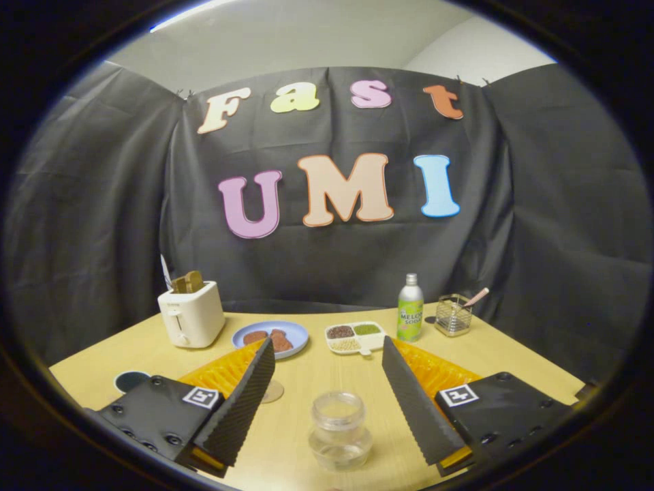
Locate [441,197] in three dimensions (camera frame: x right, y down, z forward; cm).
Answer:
(44.1, -21.9, 76.9)

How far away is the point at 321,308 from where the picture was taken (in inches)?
34.70

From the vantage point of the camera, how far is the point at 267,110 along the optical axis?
0.828 m

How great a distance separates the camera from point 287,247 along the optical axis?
2.840ft

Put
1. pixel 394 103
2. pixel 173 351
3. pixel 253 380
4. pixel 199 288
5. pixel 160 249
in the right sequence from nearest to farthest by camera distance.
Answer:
pixel 253 380 → pixel 173 351 → pixel 199 288 → pixel 394 103 → pixel 160 249

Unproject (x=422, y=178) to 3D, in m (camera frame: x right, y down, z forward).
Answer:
(0.366, -0.303, 0.776)

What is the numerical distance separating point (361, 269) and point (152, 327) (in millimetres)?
823

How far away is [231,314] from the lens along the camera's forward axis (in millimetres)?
712

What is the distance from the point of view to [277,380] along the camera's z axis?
359mm

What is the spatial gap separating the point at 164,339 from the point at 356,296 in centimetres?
72.4

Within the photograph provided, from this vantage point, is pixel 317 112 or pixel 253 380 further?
pixel 317 112

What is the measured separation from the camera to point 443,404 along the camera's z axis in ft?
0.179

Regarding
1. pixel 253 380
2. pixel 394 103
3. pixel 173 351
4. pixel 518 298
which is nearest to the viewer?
pixel 253 380

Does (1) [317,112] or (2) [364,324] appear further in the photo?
(1) [317,112]

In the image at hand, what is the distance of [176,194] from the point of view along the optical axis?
89.3 centimetres

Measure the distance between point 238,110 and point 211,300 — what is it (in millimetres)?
1001

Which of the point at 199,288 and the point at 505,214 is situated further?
the point at 505,214

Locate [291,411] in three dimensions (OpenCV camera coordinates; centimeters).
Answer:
(-6.4, 31.7, 26.8)

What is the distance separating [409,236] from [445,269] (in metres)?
0.206

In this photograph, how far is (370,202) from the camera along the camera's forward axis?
0.809 m

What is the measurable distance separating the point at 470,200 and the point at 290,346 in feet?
2.816

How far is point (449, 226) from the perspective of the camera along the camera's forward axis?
771 millimetres

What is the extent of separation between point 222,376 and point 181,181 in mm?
1142
